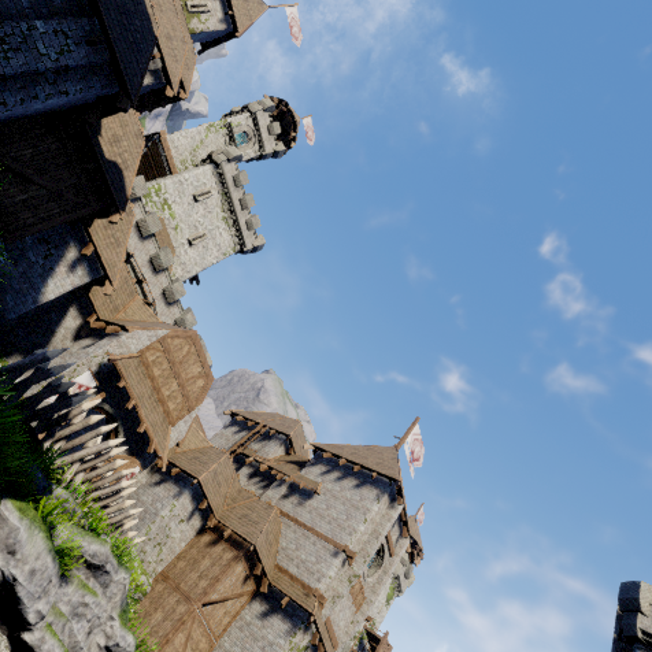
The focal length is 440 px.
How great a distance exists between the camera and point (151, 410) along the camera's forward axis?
1962 cm

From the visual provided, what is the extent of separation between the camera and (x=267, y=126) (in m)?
52.2

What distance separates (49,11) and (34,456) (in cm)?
1041

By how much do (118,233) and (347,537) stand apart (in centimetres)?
2039

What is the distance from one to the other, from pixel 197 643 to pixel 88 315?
16203 millimetres

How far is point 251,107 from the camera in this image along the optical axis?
50.4 meters

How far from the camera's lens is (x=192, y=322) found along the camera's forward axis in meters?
38.1

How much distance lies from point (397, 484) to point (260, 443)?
11.2m

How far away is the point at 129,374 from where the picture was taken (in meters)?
18.2

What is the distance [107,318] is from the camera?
67.0ft

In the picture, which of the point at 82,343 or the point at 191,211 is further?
the point at 191,211

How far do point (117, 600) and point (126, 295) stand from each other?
1496 cm

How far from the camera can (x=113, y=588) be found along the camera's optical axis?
11169 millimetres

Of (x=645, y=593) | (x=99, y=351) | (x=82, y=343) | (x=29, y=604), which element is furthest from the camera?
(x=645, y=593)

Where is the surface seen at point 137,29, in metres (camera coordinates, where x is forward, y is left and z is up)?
(11.73, 5.41, 8.53)

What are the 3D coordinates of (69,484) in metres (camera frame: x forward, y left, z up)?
(11.71, 7.16, -4.39)

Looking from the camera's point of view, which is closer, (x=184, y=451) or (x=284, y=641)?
(x=284, y=641)

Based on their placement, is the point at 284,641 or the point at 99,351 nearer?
the point at 99,351

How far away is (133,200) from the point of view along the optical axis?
32.4 metres

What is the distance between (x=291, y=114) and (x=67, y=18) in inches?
1954

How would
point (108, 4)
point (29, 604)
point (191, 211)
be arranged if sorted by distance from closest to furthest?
point (29, 604), point (108, 4), point (191, 211)

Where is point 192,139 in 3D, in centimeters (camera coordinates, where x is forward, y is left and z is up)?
(4472, 1431, 2001)

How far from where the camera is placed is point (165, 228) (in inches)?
1602
